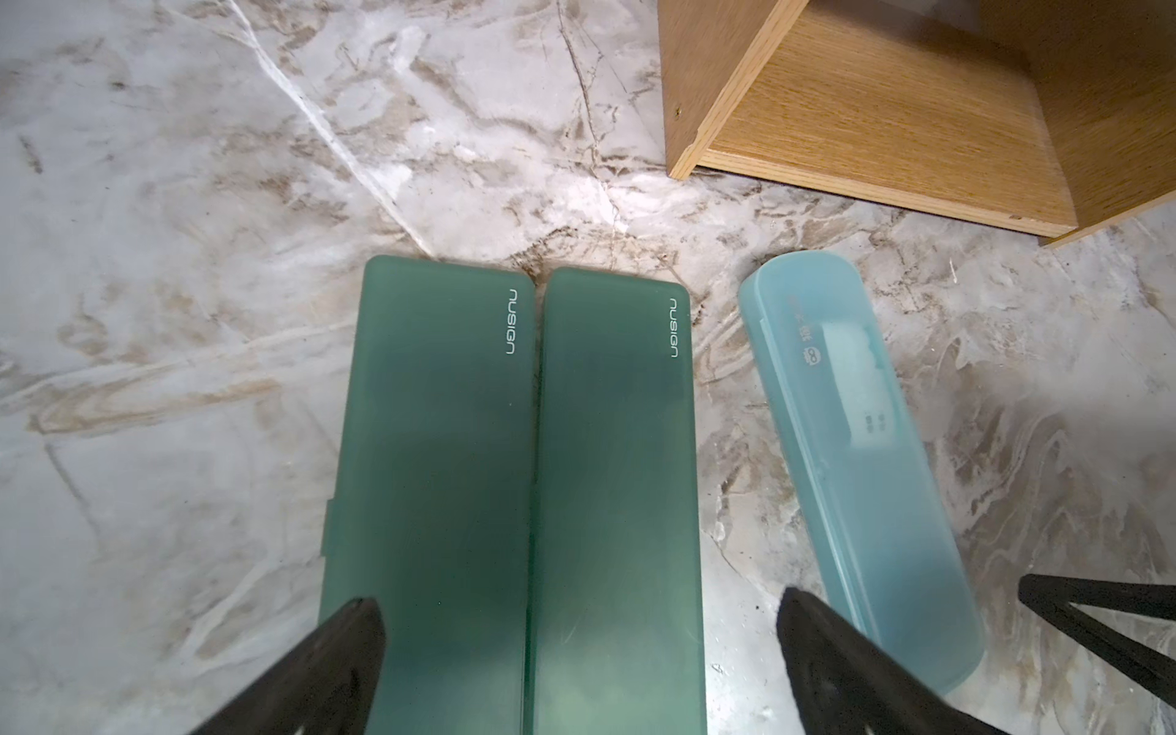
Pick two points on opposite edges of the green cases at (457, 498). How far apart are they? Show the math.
True size ≈ 6.8 cm
Edge pixels: (334, 493), (530, 501)
Size in pixels = √((530 − 334)² + (501 − 493)²) = 196 px
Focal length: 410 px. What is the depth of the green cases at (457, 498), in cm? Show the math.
Depth = focal length × true size ÷ size in pixels = 410 × 6.8 ÷ 196 = 14.2 cm
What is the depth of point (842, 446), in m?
0.209
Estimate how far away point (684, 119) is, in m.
0.221
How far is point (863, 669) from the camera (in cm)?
6.8
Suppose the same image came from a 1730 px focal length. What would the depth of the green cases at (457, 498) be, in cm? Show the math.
Depth = focal length × true size ÷ size in pixels = 1730 × 6.8 ÷ 196 = 60.0 cm
